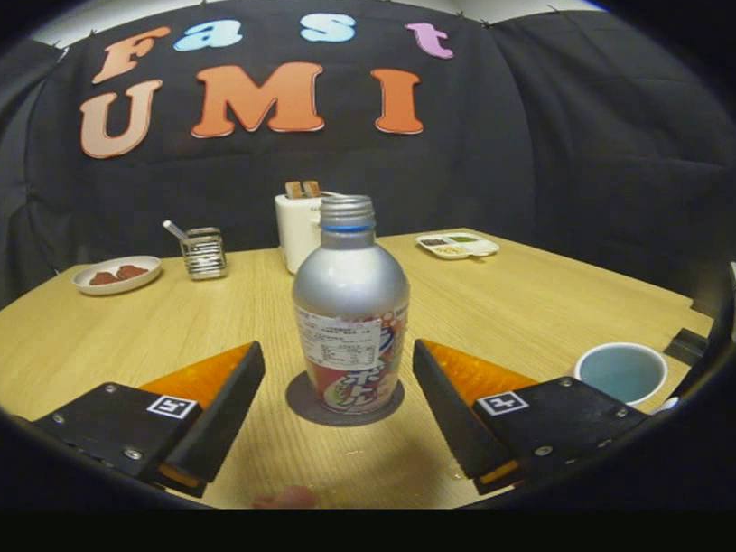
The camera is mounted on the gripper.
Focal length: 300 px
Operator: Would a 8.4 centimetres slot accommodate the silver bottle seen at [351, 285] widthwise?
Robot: Yes.
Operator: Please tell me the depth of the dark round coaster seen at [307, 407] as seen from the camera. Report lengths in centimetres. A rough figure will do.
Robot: About 19 centimetres.
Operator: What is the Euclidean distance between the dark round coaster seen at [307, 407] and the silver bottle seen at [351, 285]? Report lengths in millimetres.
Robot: About 126 millimetres.
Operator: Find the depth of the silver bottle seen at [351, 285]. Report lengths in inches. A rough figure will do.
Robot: About 6 inches.
